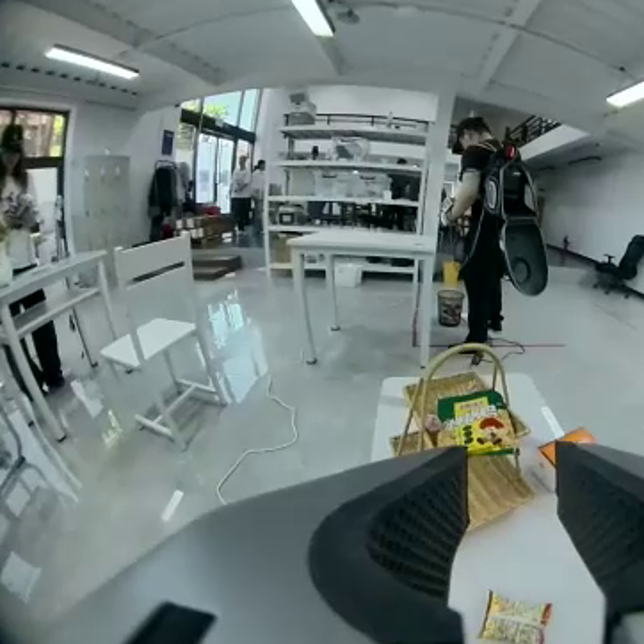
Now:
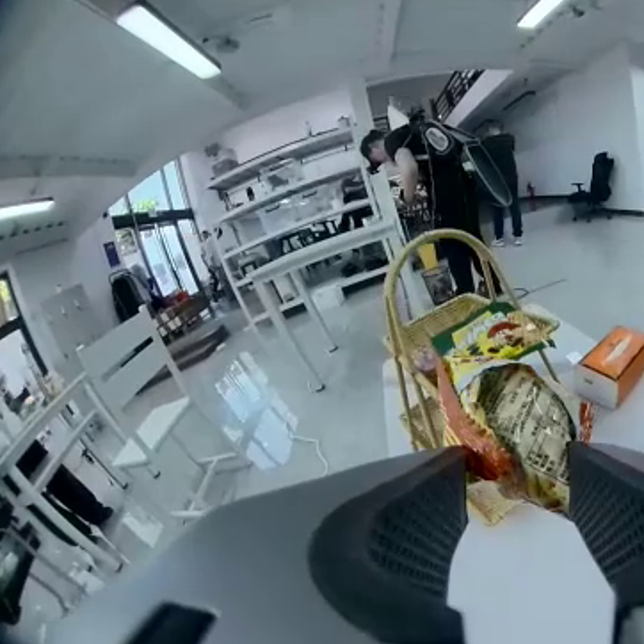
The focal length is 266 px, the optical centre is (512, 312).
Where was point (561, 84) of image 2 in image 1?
[627, 159]
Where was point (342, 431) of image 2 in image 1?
[319, 411]
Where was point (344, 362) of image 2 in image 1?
[340, 345]
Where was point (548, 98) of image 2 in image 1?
[611, 168]
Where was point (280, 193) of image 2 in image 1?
[342, 164]
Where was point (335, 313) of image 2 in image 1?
[348, 293]
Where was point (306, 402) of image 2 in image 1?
[294, 369]
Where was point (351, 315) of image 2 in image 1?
[360, 300]
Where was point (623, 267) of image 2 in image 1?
[621, 352]
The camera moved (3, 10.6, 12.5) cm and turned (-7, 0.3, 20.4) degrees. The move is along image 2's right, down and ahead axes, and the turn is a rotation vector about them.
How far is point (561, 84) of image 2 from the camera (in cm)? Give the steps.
In image 1: (627, 159)
Lens distortion: too large to triangulate
Depth: about 391.1 cm
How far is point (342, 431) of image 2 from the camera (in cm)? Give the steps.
In image 1: (319, 411)
Lens distortion: too large to triangulate
Depth: about 104.6 cm
